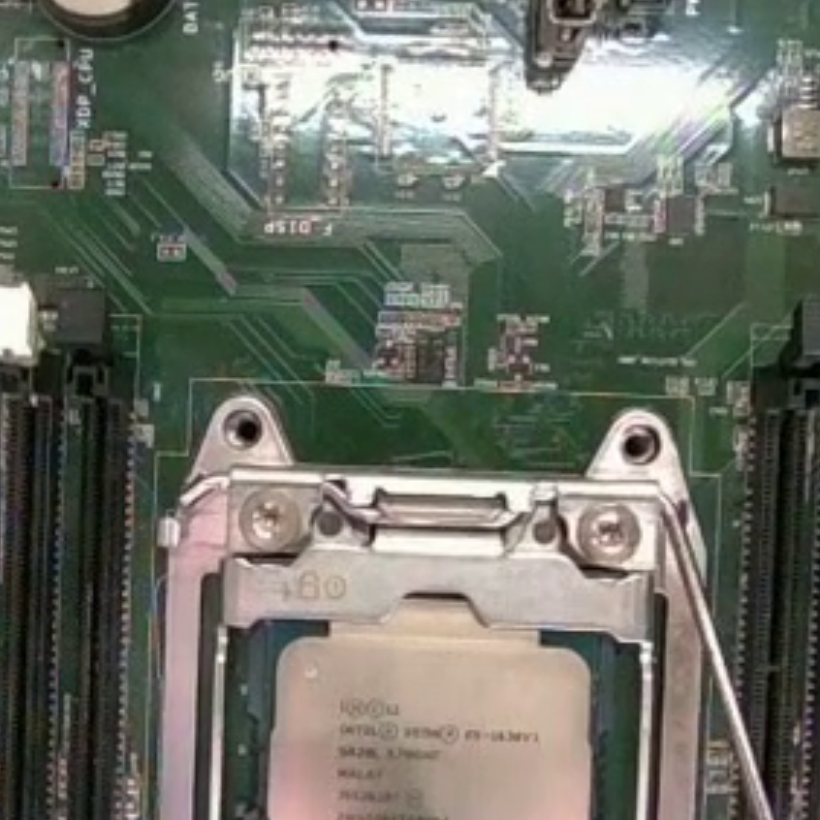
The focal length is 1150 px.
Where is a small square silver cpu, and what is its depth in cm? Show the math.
Position in the image: (431, 734)
Edge pixels: (270, 756), (592, 771)
Size in the image = sqrt((592 - 270)^2 + (771 - 756)^2) = 322 px
Real size: about 4.4 cm
Distance = focal length * real size / size in the image = 1150 * 4.4 / 322 = 15.7 cm
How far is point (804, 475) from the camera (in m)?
0.159
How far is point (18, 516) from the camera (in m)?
0.162
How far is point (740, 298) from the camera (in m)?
0.162
